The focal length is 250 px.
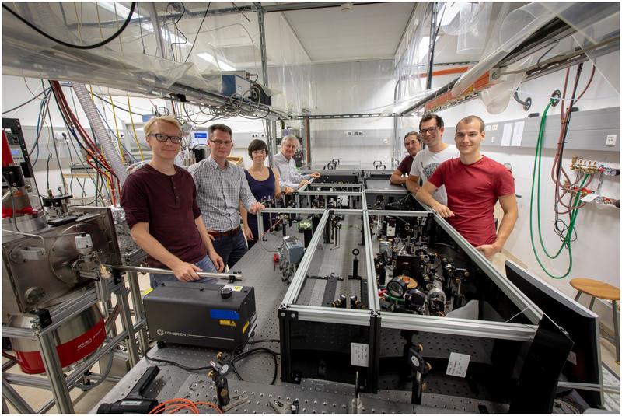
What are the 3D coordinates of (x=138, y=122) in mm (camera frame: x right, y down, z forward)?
(-3773, -1865, 5410)

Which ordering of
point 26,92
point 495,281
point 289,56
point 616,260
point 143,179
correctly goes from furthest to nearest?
point 26,92
point 289,56
point 616,260
point 143,179
point 495,281

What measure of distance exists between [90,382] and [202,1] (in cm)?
274

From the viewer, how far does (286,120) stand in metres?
3.63

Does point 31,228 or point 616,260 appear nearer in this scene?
point 31,228

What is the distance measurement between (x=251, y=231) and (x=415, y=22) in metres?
2.72

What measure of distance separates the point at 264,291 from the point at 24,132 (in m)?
5.24

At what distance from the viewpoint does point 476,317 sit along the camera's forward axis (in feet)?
3.64

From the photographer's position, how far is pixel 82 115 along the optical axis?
4.61 m

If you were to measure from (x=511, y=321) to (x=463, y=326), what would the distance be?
32 cm

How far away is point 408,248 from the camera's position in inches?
66.9

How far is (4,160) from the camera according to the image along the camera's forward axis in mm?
920

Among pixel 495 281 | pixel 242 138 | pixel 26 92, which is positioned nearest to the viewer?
pixel 495 281

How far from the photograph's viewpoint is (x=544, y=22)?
0.75 m

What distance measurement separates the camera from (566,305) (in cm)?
72

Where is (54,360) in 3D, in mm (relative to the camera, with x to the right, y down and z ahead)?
(-1130, 670, 1091)

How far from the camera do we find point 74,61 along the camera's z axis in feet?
2.63

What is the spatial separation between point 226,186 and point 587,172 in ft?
10.5

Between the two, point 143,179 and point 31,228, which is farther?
point 143,179

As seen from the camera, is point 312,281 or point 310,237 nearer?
point 312,281

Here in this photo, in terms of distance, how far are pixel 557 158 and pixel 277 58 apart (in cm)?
328

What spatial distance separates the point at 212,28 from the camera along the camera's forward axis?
1.76 meters

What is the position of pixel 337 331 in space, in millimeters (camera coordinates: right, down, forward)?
(84, 388, 778)
